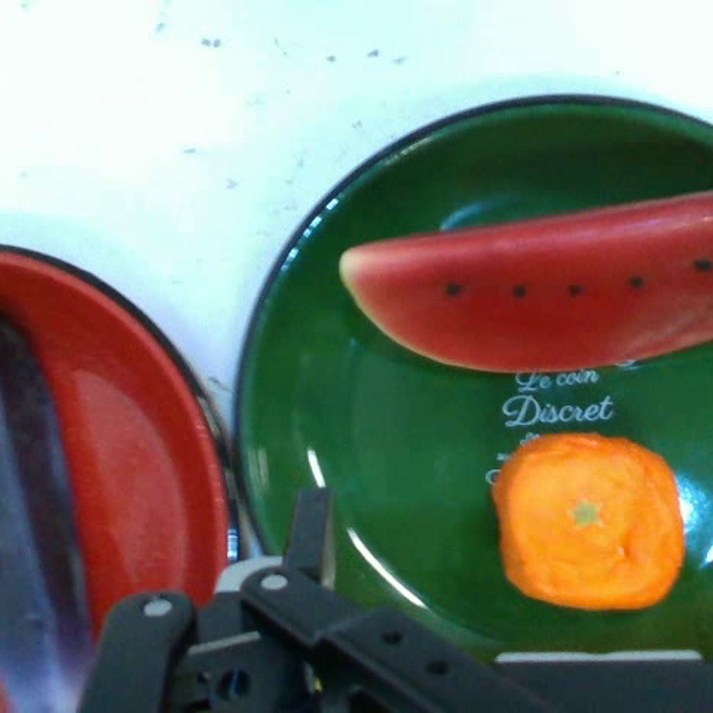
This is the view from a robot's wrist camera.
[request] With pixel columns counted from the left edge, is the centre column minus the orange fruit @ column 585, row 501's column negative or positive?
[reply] negative
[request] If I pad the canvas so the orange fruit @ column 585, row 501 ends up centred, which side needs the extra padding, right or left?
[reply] right
